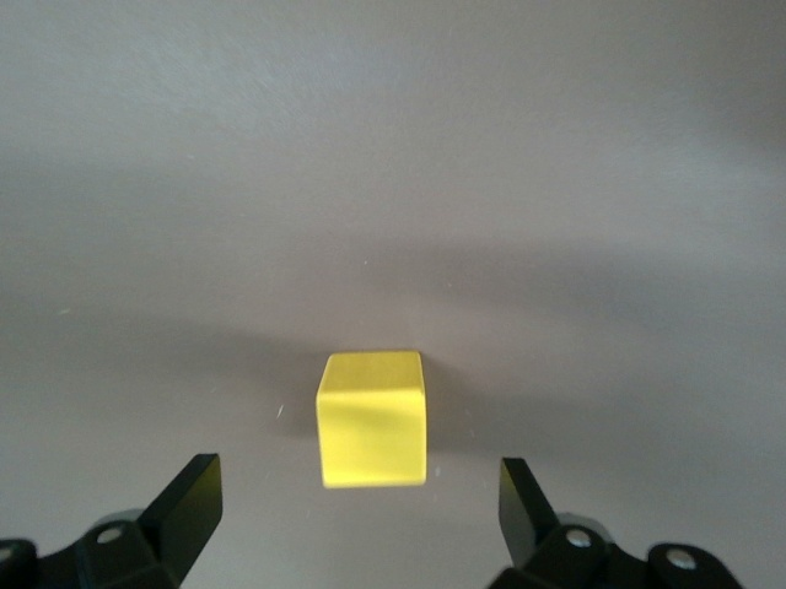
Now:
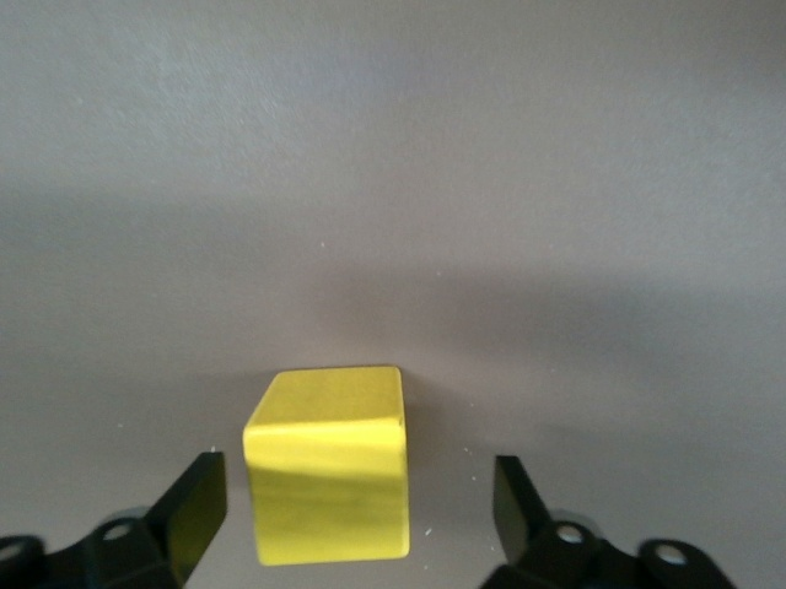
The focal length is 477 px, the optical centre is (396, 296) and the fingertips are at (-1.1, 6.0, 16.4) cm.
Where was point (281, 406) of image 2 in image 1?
[339, 379]
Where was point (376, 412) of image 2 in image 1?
[405, 384]
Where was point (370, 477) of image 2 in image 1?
[400, 427]
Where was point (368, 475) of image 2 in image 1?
[398, 426]
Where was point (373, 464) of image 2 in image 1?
[403, 419]
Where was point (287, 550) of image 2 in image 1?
[343, 475]
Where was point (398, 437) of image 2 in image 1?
[421, 402]
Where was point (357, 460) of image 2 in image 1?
[392, 416]
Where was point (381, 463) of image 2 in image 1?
[408, 418]
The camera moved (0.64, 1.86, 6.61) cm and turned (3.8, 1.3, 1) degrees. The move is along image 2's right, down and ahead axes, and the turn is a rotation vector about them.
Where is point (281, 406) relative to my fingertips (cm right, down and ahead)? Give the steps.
In image 1: (339, 379)
Lens distortion: small
Corrected for the turn = (339, 379) rotated by (-3.8, -1.3, -1) degrees = (329, 413)
Disparity in x = 329 - 281 = 48 px
Pixels from centre = 329 - 396 = -67 px
Depth = (focal length * move right - pixels from centre * move ahead) / disparity = (477 * 0.64 - (-67) * 6.61) / 48 = (305.28 - (-442.87)) / 48 = 748.15 / 48 = 15.6 cm
Right of the camera = (x - centre x) * depth / focal length = (281 - 396) * 15.6 / 477 = -3.8 cm
Down from the camera = (y - centre y) * depth / focal length = (406 - 296) * 15.6 / 477 = 3.6 cm
Offset = (right, down, depth) - fingertips = (-3.8, 3.6, 15.6) - (-1.1, 6.0, 16.4) = (-2.7, -2.4, -0.8) cm
Would closing now pinch that exact spot? no
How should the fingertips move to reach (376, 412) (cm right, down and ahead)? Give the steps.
In image 1: (405, 384)
Lens distortion: small
Corrected for the turn = (405, 384) rotated by (-3.8, -1.3, -1) degrees = (396, 417)
Disparity in x = 396 - 376 = 20 px
Pixels from centre = 396 - 396 = 0 px
Depth = (focal length * move right - pixels from centre * move ahead) / disparity = (477 * 0.64 - 0 * 6.61) / 20 = (305.28 - 0) / 20 = 305.28 / 20 = 15.3 cm
Right of the camera = (x - centre x) * depth / focal length = (376 - 396) * 15.3 / 477 = -0.6 cm
Down from the camera = (y - centre y) * depth / focal length = (412 - 296) * 15.3 / 477 = 3.7 cm
Offset = (right, down, depth) - fingertips = (-0.6, 3.7, 15.3) - (-1.1, 6.0, 16.4) = (0.5, -2.3, -1.1) cm
Would closing now pinch that exact spot? no
